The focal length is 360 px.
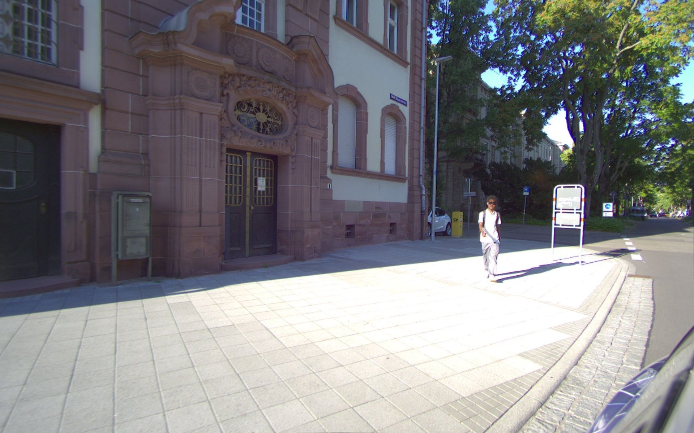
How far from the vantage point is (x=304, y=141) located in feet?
28.5

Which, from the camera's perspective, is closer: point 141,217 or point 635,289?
point 141,217

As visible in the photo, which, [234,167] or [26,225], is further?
[234,167]

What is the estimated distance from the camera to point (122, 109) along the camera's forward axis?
20.6 feet

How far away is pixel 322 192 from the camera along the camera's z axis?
10097 millimetres

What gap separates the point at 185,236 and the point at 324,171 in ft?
15.5

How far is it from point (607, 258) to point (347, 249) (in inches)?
321

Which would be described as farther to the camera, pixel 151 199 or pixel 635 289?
pixel 635 289

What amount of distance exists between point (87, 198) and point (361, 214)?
7.65 metres

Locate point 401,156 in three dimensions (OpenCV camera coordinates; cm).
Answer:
(227, -210, 1390)

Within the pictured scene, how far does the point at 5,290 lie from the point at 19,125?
240 centimetres

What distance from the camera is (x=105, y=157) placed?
598cm

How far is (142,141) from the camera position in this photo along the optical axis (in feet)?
21.3

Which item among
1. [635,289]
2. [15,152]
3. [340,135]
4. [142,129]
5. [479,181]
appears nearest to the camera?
[15,152]

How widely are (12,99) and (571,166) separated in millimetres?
35347

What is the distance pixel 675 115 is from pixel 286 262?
43990mm

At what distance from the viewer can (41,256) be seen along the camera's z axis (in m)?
5.73

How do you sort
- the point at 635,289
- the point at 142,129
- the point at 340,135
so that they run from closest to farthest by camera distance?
the point at 142,129 → the point at 635,289 → the point at 340,135

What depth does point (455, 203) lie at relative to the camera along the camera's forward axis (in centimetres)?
3552

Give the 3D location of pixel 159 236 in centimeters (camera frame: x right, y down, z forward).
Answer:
(-333, 42, 653)

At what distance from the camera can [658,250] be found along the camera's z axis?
13.4 m

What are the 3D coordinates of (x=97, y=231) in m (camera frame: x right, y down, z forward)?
(-4.11, 0.30, 6.01)

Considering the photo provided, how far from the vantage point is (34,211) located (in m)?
5.62
